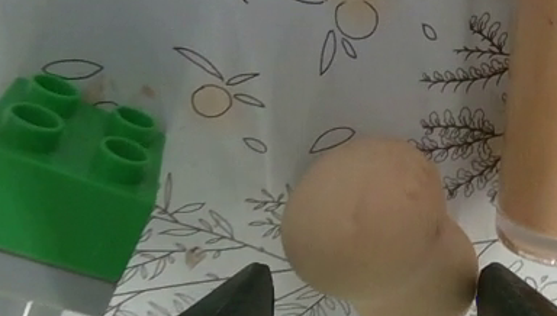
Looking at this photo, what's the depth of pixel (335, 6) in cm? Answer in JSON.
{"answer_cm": 13.7}
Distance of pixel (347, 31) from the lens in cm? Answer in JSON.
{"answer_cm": 14.0}
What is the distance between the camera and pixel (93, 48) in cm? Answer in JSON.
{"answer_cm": 13.8}
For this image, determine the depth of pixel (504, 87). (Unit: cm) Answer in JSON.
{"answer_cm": 14.9}
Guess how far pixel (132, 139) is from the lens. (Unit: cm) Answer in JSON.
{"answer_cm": 13.3}
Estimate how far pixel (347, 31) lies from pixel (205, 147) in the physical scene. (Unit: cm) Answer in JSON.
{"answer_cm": 4.2}
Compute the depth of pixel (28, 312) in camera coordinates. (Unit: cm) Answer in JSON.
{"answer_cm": 15.3}
